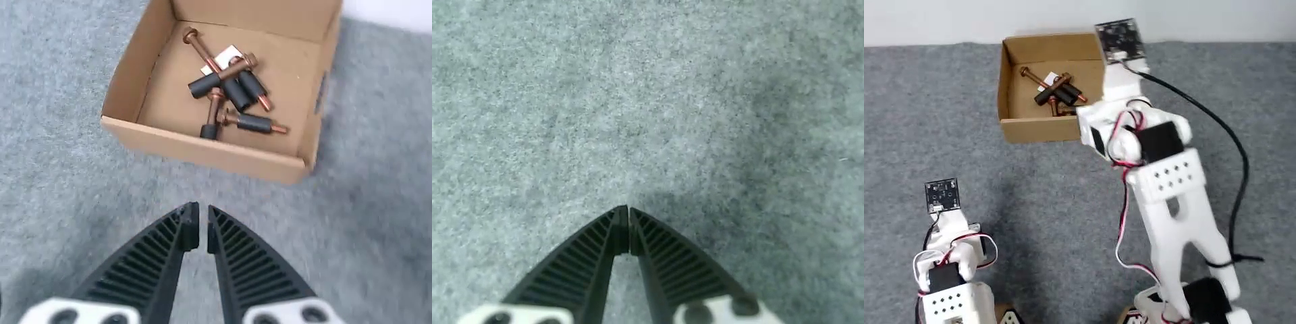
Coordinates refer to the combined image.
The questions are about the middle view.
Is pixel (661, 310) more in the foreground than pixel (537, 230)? Yes
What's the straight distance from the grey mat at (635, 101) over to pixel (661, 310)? 10.8 cm
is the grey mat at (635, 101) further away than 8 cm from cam Yes
